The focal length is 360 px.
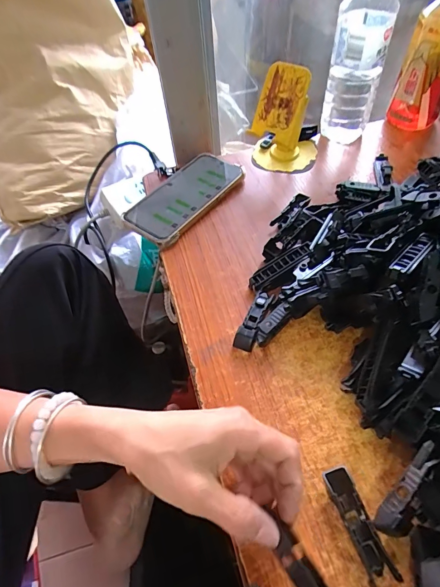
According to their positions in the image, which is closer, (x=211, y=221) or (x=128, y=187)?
(x=211, y=221)

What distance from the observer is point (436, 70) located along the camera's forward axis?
1.558 ft

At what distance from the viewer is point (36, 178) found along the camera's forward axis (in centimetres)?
61.0

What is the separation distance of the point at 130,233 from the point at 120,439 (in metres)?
0.438

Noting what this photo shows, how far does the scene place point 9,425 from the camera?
0.869 feet

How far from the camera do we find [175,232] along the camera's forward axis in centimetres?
42.1

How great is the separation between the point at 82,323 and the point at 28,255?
0.096 meters

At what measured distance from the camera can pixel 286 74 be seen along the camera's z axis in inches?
17.10

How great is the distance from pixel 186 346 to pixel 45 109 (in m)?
0.517

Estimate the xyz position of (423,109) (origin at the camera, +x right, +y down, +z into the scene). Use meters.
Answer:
(0.299, -0.272, 0.515)

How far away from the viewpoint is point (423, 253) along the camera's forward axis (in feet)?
1.025

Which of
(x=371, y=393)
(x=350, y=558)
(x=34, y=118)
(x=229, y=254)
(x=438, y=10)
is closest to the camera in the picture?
(x=350, y=558)

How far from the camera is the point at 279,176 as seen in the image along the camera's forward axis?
52.5 cm

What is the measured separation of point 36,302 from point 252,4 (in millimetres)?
466

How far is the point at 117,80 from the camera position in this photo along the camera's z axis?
63.2cm

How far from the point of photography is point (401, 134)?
538mm

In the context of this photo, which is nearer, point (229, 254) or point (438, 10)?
point (229, 254)

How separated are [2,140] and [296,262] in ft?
1.929

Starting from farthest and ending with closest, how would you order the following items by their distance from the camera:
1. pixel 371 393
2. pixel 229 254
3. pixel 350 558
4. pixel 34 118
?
1. pixel 34 118
2. pixel 229 254
3. pixel 371 393
4. pixel 350 558

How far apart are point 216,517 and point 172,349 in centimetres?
52.8

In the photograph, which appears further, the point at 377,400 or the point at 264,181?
the point at 264,181

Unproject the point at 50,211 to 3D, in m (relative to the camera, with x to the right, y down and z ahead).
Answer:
(-0.295, -0.142, 0.614)

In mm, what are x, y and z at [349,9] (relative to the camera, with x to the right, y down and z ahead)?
(164, -359, 437)
